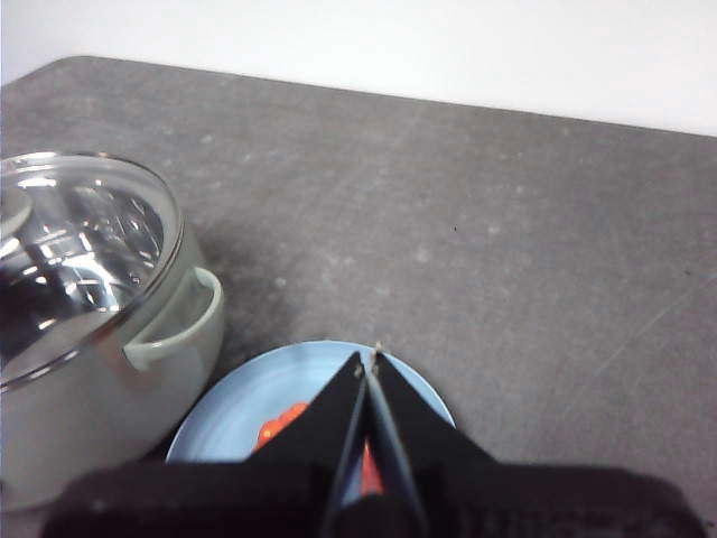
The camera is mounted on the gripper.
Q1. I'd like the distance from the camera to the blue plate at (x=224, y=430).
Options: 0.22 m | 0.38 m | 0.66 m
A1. 0.38 m

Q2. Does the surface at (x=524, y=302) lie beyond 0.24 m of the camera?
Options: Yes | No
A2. Yes

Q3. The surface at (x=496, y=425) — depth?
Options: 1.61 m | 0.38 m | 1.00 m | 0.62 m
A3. 0.38 m

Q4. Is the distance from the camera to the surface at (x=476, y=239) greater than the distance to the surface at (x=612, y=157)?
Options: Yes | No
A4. No

